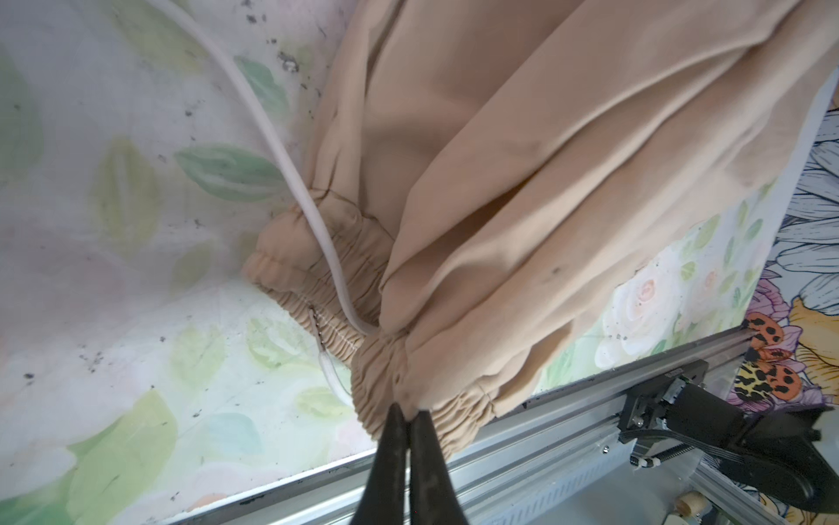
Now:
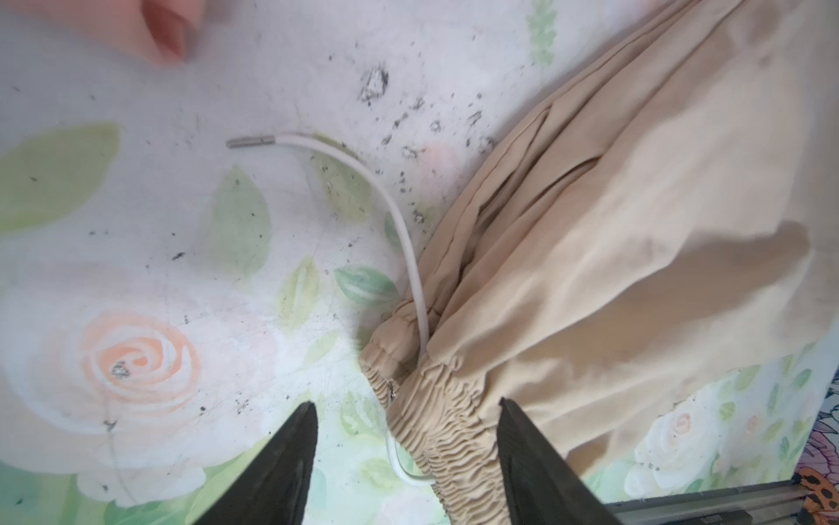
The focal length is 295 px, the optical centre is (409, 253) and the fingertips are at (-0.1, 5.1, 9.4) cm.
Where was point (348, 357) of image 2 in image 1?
[238, 275]
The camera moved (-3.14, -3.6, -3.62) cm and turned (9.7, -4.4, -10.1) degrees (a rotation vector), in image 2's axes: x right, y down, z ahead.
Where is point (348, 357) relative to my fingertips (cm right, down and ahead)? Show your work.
Same point in image 1: (238, 275)
Lens distortion: small
Corrected for the turn = (238, 275) rotated by (-9.7, 4.4, 10.1) degrees = (259, 296)
Parallax in x = 259 - 348 = -89 px
Pixels from centre = 259 - 409 = -150 px
Depth = (focal length · move right - pixels from centre · move ahead) / parallax = (295 · (-3.14) - (-150) · (-3.62)) / (-89) = (-926.3 - 543) / (-89) = -1469.3 / (-89) = 16.5 cm
Right of the camera ≈ -3.4 cm
Down from the camera ≈ 5.4 cm
Offset = (right, down, depth) - fingertips = (-3.4, 5.4, 16.5) - (-0.1, 5.1, 9.4) = (-3.3, 0.3, 7.1) cm
Between the fingers? no
